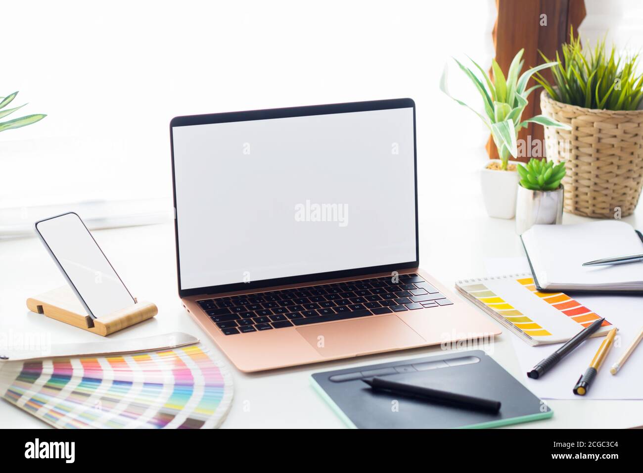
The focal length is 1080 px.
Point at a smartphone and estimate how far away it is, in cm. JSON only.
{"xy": [83, 264], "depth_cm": 120.7}
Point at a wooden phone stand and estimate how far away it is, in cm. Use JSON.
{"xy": [79, 316], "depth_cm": 117.8}
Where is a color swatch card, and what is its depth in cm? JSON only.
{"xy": [530, 308], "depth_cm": 122.2}
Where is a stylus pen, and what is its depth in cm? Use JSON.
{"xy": [434, 394], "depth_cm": 102.9}
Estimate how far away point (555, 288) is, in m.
1.26
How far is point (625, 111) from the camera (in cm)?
143.6
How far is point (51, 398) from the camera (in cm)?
103.3
